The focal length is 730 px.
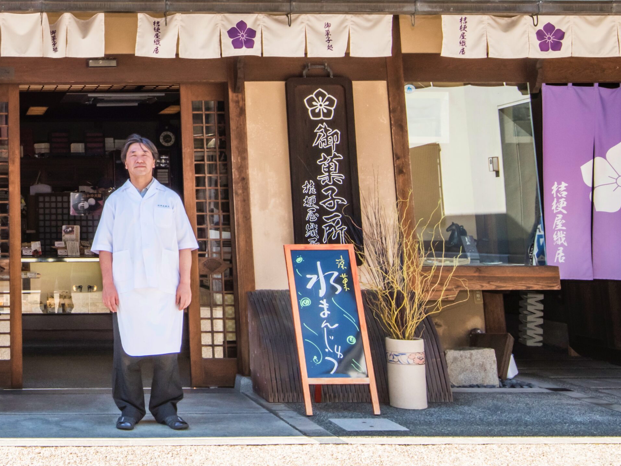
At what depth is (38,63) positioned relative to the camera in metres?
6.94

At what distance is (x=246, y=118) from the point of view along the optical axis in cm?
715

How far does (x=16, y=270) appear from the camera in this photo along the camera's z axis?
684cm

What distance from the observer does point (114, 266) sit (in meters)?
5.22

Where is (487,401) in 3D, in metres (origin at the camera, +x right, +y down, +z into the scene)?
(1.61, 1.53, 6.66)

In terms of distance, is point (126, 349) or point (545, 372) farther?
point (545, 372)

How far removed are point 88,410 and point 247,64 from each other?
142 inches

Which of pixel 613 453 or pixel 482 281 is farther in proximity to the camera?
pixel 482 281

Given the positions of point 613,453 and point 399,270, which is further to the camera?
point 399,270

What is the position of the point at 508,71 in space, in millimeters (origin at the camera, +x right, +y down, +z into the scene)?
(2139, -1746, 7897)

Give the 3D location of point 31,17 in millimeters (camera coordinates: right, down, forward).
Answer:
(-2380, -1834, 6163)

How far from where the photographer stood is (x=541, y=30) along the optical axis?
697 centimetres

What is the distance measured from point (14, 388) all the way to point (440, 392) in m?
3.98

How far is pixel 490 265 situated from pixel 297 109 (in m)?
2.54

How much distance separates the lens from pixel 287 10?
20.5ft

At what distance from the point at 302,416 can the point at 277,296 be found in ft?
4.67

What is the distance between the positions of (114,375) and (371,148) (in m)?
3.47

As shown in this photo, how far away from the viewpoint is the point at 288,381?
6415 mm

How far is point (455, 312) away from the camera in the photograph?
27.2 ft

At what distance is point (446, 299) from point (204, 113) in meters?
3.25

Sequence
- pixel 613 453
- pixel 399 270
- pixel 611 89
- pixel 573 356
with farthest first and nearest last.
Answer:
pixel 573 356 > pixel 611 89 > pixel 399 270 > pixel 613 453

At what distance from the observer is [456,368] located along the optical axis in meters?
7.55

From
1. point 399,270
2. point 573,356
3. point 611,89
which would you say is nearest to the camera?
point 399,270
